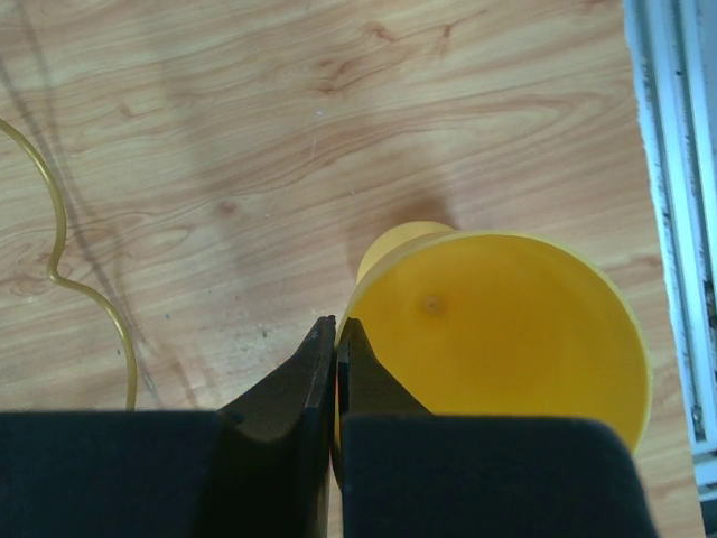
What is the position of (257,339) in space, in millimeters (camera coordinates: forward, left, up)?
(330, 69, -48)

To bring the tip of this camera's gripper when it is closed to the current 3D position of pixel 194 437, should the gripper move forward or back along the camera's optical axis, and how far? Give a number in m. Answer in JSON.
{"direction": "back", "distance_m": 0.116}

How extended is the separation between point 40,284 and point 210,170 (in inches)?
5.57

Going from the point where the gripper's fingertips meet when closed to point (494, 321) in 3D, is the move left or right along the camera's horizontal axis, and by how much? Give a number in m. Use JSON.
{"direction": "right", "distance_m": 0.057}

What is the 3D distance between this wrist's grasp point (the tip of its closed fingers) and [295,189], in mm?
172

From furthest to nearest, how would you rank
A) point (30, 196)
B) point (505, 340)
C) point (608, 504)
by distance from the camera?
1. point (30, 196)
2. point (505, 340)
3. point (608, 504)

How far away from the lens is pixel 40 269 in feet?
1.047

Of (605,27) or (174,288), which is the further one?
(174,288)

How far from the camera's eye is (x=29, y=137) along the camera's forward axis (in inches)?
11.67

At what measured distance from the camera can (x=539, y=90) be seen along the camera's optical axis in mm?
287

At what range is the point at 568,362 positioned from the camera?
15.7 centimetres

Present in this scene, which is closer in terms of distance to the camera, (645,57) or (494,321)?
(494,321)

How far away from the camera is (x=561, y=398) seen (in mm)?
155

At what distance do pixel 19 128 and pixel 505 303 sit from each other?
0.305m

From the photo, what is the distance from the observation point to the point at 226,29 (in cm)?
28.0

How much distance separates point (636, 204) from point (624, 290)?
58mm

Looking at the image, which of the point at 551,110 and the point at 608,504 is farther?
the point at 551,110

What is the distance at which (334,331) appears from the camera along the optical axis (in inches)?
5.19

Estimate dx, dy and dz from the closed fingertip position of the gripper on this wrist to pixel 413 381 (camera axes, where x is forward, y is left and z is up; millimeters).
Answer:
(36, -27, -24)

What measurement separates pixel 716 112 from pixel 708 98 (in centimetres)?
1.2

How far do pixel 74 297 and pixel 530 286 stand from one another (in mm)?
296

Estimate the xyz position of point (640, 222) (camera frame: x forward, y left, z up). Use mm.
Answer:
(308, -182, 30)

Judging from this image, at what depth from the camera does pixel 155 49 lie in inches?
11.13

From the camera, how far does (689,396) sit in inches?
14.81

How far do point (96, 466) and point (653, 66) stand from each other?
38.7 cm

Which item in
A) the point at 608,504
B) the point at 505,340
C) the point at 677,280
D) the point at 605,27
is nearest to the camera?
the point at 608,504

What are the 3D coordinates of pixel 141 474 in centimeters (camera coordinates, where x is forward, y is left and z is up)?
(3.1, 1.4, -1.3)
